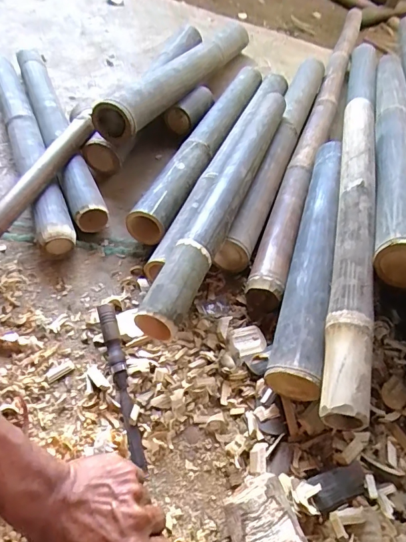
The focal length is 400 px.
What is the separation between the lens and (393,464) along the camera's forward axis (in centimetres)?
53.2

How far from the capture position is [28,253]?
68.8 cm

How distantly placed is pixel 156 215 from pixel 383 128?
1.743 feet

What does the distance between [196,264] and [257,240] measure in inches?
7.34

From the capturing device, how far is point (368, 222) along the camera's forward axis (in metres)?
0.630

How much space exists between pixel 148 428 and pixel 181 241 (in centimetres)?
26.3

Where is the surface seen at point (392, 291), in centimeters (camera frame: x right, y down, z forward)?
(32.0, 3.5, 68.0)

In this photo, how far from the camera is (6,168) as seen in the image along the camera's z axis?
82.7 centimetres

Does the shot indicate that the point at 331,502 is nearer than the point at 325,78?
Yes

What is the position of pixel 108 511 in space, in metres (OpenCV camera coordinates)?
(-0.081, 0.207, 0.346)

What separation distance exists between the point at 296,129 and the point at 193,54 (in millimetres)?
335

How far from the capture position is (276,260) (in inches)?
26.13

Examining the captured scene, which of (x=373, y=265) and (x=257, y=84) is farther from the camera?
(x=257, y=84)

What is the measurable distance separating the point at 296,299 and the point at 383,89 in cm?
73.4

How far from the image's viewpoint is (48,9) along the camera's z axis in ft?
4.246

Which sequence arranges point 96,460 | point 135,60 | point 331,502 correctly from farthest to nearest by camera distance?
point 135,60 → point 331,502 → point 96,460

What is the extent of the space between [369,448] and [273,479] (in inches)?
6.65

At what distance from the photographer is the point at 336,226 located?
0.655 m

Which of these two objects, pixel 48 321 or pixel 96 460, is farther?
pixel 48 321

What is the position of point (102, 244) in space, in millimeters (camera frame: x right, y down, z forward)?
(-179, -48, 721)

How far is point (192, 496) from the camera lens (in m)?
0.498

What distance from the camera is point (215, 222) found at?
61.6 centimetres

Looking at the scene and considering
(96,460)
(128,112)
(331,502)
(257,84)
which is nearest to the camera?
(96,460)
